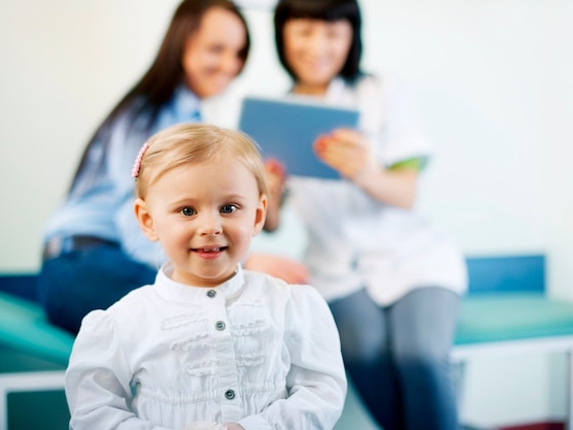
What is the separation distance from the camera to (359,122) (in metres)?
1.47

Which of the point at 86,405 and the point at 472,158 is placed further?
the point at 472,158

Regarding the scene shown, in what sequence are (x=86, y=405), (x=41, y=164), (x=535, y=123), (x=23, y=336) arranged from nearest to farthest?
(x=86, y=405) → (x=23, y=336) → (x=41, y=164) → (x=535, y=123)

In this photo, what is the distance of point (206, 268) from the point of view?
823mm

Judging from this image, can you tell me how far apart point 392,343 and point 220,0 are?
755 millimetres

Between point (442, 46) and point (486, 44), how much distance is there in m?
0.11

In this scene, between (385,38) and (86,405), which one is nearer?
(86,405)

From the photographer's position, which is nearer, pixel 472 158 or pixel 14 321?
pixel 14 321

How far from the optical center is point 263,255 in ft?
4.27

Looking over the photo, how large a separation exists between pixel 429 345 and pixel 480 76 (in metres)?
0.68

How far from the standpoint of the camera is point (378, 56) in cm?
158

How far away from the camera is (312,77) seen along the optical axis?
151cm

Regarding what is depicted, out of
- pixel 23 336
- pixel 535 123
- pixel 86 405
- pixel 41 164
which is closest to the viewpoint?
pixel 86 405

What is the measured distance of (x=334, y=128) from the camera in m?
1.37

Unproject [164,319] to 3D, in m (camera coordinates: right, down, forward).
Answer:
(-0.14, 0.12, 0.83)

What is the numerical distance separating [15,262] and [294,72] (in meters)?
0.68

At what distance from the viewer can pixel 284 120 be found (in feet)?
4.44

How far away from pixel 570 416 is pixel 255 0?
42.9 inches

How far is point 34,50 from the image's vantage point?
4.54 feet

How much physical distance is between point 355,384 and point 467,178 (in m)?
0.60

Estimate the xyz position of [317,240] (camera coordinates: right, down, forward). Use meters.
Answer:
(0.07, 0.05, 1.52)

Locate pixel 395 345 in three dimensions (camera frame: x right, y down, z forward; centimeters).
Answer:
(20, 24, 133)

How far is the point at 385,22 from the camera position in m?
1.57
